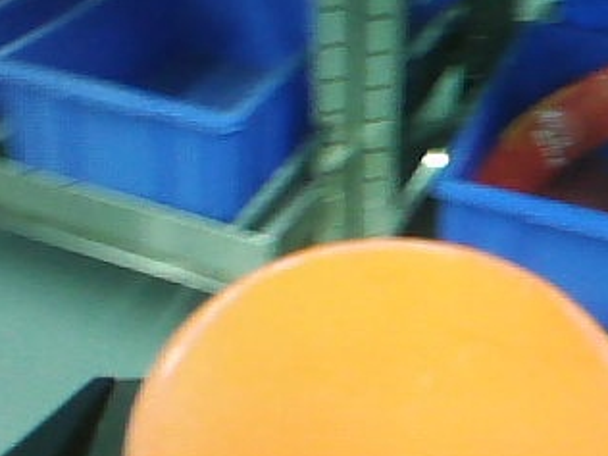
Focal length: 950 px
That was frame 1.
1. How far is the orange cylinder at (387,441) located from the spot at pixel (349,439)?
~3 mm
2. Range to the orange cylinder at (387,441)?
~85 mm
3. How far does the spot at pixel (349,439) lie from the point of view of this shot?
~85 mm
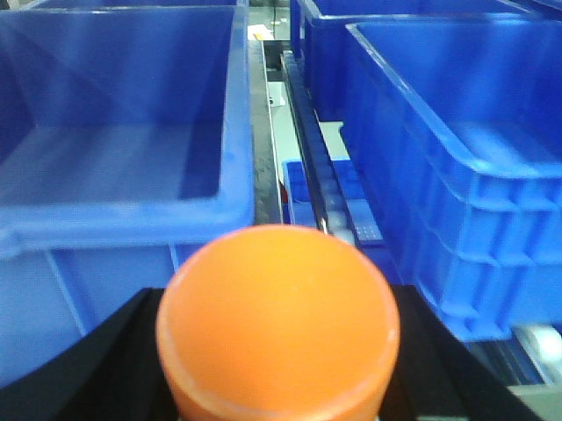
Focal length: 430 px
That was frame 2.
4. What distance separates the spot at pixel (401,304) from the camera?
~96 mm
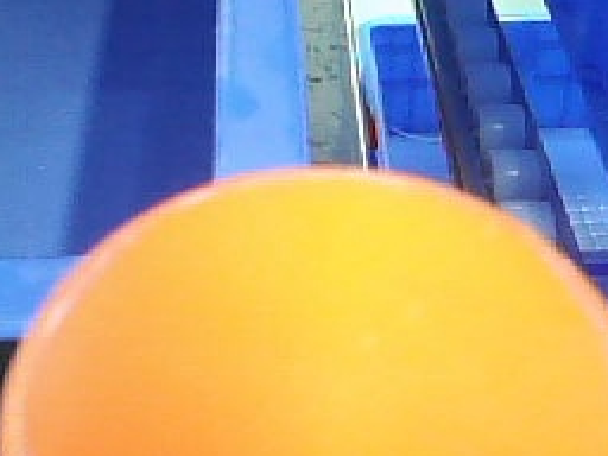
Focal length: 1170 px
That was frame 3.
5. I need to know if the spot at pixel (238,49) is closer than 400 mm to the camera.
yes
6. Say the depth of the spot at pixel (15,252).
~437 mm
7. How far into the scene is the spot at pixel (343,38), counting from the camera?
~499 mm
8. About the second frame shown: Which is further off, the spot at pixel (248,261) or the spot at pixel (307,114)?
the spot at pixel (307,114)
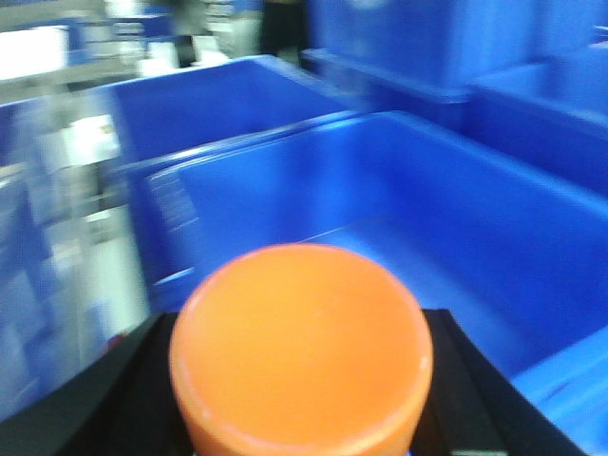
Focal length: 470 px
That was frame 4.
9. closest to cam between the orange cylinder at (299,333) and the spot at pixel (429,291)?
the orange cylinder at (299,333)
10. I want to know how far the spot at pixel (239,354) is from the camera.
~81 mm
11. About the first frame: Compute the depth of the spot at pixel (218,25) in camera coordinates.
~1117 mm
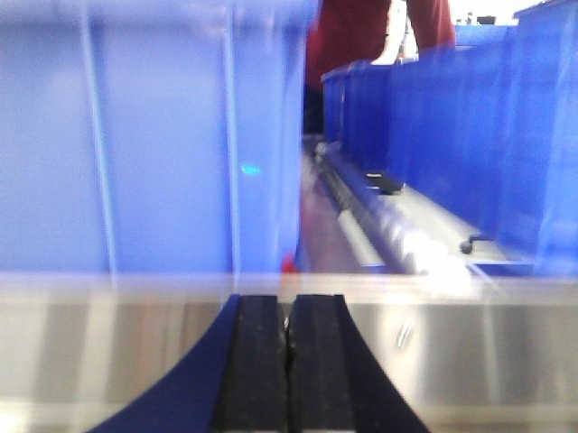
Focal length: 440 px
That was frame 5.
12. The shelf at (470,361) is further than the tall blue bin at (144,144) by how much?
~35 mm
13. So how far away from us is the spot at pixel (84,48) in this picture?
~204 mm
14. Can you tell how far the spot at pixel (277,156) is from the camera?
~242 mm
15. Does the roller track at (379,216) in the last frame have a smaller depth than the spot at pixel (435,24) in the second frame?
yes
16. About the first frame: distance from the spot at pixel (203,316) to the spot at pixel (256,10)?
~1099 mm
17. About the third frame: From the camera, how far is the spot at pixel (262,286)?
~89 mm
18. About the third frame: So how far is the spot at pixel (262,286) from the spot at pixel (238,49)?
~162 mm
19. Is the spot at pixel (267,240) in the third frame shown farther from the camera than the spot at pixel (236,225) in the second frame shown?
no
